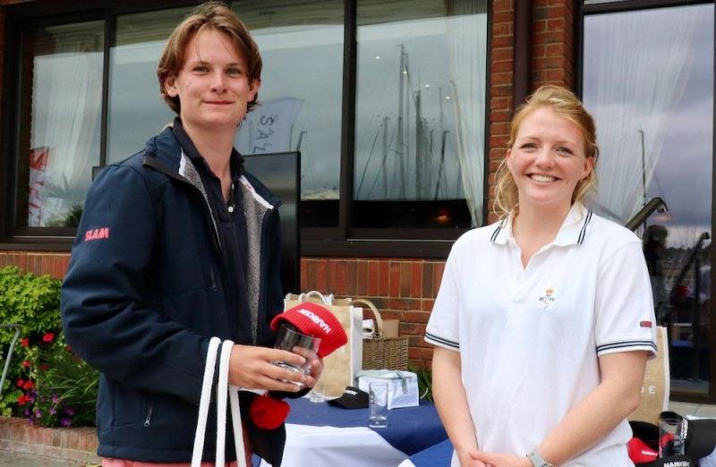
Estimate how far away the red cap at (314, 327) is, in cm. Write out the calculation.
Edge pixels: (284, 311), (345, 344)
True span: about 14.5 cm
Span in the image = sqrt((345 - 284)^2 + (344 - 311)^2) = 69 px
Focal length: about 820 px
Depth = focal length * true span / span in the image = 820 * 14.5 / 69 = 172.3 cm
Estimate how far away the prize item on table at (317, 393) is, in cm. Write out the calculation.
Edge pixels: (314, 385), (324, 402)
True span: about 8.5 cm
Span in the image = sqrt((324 - 314)^2 + (402 - 385)^2) = 20 px
Depth = focal length * true span / span in the image = 820 * 8.5 / 20 = 348.5 cm
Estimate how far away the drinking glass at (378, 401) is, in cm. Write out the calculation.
Edge pixels: (378, 379), (378, 428)
True span: about 19.0 cm
Span in the image = 428 - 379 = 49 px
Depth = focal length * true span / span in the image = 820 * 19.0 / 49 = 318.0 cm
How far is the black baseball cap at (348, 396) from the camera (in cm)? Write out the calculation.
Edge pixels: (327, 401), (369, 401)
True span: about 17.5 cm
Span in the image = 369 - 327 = 42 px
Depth = focal length * true span / span in the image = 820 * 17.5 / 42 = 341.7 cm
